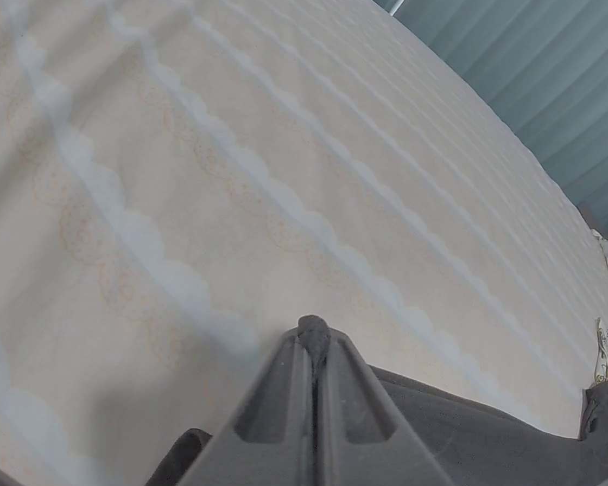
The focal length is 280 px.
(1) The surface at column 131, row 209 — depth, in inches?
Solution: approximately 4.5 inches
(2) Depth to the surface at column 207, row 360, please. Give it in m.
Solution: approximately 0.107 metres
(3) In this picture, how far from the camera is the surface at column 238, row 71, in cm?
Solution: approximately 19.2 centimetres
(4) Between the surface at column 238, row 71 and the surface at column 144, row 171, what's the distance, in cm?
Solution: approximately 12.4 centimetres
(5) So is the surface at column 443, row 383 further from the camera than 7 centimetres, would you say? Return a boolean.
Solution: true
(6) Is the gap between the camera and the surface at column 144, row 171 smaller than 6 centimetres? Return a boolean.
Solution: false
